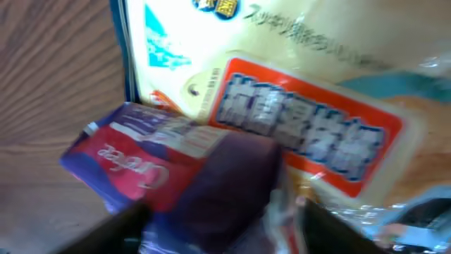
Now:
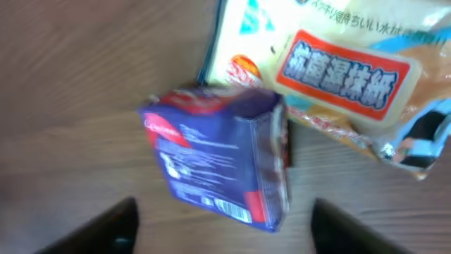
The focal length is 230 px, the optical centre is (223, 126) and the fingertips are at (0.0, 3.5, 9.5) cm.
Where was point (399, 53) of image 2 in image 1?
[387, 101]
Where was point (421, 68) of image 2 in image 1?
[421, 130]
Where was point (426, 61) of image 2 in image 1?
[432, 119]
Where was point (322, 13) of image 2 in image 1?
[266, 28]
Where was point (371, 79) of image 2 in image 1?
[344, 134]
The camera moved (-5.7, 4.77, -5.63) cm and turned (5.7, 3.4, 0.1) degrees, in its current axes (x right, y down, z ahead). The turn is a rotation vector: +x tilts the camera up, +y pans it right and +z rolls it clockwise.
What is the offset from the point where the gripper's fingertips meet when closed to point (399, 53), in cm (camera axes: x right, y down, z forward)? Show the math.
In image 1: (387, 101)
Lens distortion: small
Corrected for the turn = (387, 101) rotated by (-5.7, -3.4, -0.1) degrees = (366, 124)
Shift in y = 124 - 53 = 71 px
Pixels from centre = 124 - 126 = -2 px
Depth = (focal length * move down - pixels from centre * move ahead) / shift = (230 * 4.77 - (-2) * (-5.63)) / 71 = (1097.1 - 11.26) / 71 = 1085.84 / 71 = 15.3 cm
Right of the camera: about 11.9 cm
Down from the camera: about -4.9 cm
Offset = (right, down, depth) - fingertips = (11.9, -4.9, 15.3) - (0.0, 3.5, 9.5) = (11.9, -8.4, 5.8) cm
Between the fingers? no
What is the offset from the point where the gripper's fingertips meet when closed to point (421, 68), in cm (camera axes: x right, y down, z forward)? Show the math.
In image 1: (421, 130)
Lens distortion: small
Corrected for the turn = (421, 130) rotated by (-5.7, -3.4, -0.1) degrees = (400, 152)
Shift in y = 152 - 68 = 84 px
Pixels from centre = 152 - 126 = 26 px
Depth = (focal length * move down - pixels from centre * move ahead) / shift = (230 * 4.77 - 26 * (-5.63)) / 84 = (1097.1 - (-146.38)) / 84 = 1243.48 / 84 = 14.8 cm
Right of the camera: about 12.9 cm
Down from the camera: about -3.8 cm
Offset = (right, down, depth) - fingertips = (12.9, -3.8, 14.8) - (0.0, 3.5, 9.5) = (12.9, -7.3, 5.3) cm
Between the fingers? no
